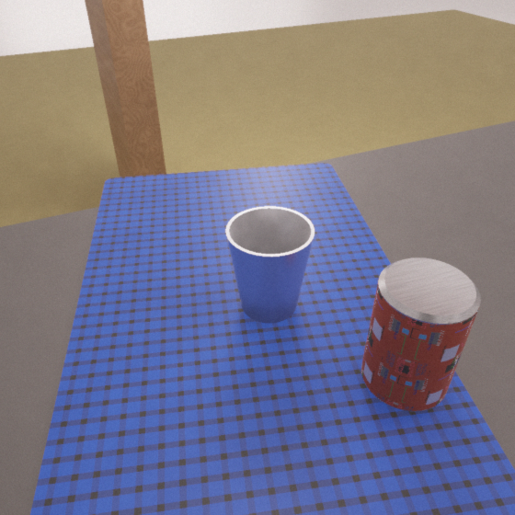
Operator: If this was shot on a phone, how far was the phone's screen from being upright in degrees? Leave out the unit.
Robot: 37
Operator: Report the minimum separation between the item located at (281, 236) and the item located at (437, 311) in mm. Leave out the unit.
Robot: 74
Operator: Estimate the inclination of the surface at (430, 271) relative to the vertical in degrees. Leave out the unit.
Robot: 90
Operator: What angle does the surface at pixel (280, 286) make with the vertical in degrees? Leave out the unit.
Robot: 8
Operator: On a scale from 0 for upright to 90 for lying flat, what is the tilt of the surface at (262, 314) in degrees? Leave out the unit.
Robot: 8
